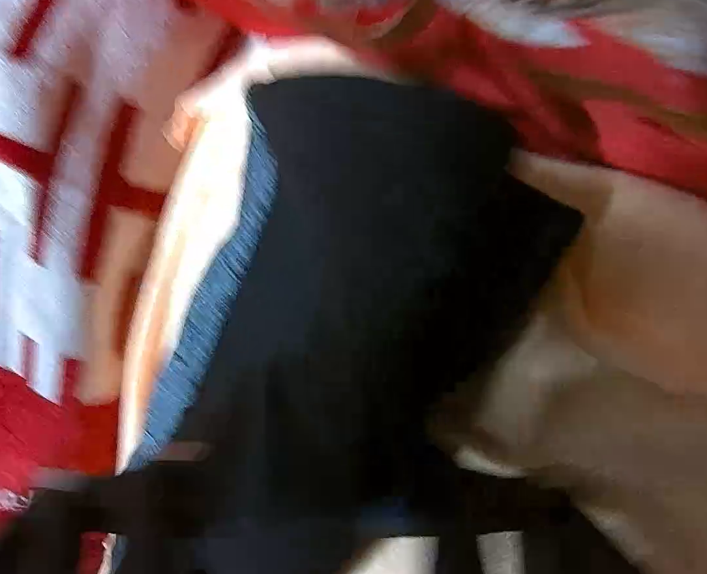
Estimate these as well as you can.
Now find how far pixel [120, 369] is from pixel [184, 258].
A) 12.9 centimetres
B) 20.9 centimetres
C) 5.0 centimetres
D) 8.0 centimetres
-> A)
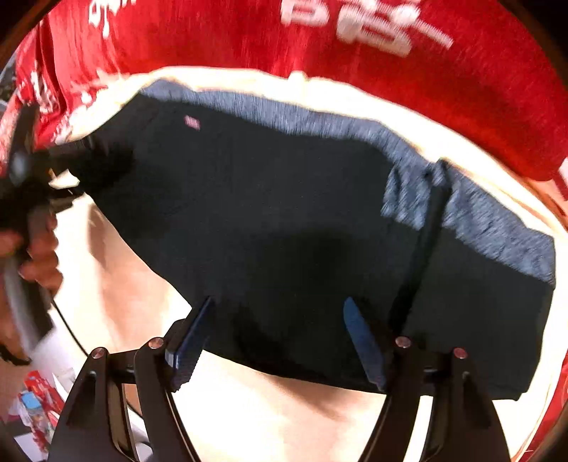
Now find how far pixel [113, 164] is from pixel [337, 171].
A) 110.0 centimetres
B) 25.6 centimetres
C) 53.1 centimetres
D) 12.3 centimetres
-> B)
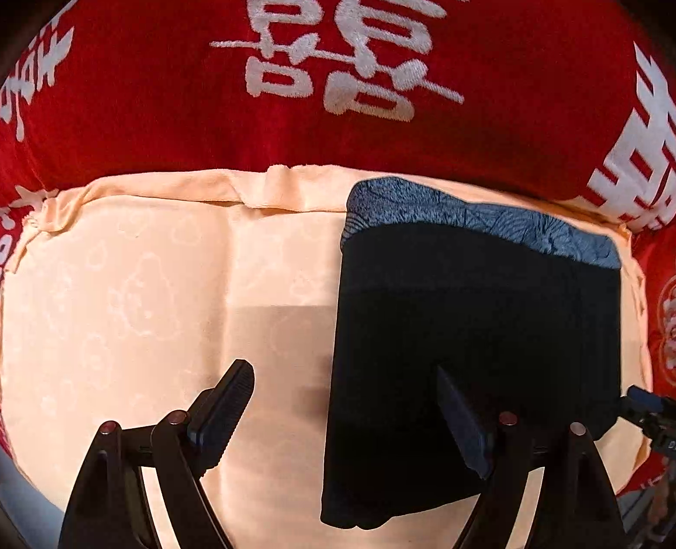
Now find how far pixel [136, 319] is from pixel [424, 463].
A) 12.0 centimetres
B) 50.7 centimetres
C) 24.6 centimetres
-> C)
